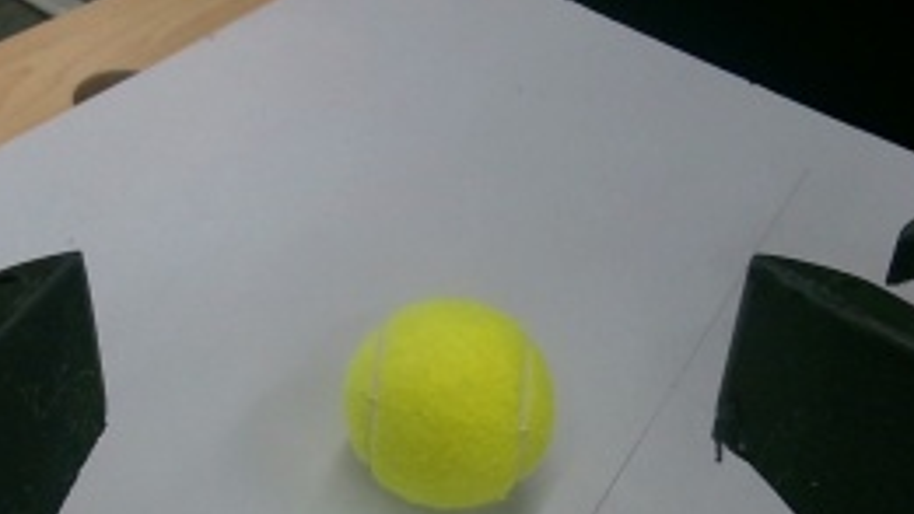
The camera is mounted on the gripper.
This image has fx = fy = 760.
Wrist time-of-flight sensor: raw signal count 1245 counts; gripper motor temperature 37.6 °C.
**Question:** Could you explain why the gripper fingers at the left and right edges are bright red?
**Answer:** The gripper fingers are not bright red; they are a very dark, nearly black green.

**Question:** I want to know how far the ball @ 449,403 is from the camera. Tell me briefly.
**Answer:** The depth is 21.3 centimeters.

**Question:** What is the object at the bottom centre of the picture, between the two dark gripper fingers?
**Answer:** A yellow-green tennis ball.

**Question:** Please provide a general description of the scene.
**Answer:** A single round, fuzzy ball rests on a plain pale grey surface between two dark gripper fingers. A strip of light wood is visible at the upper left, and the upper right corner is black.

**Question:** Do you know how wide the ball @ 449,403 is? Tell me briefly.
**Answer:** It measures about 6.4 centimeters.

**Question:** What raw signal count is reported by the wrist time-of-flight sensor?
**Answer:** The wrist time-of-flight sensor reports a raw signal count of 1245 counts.

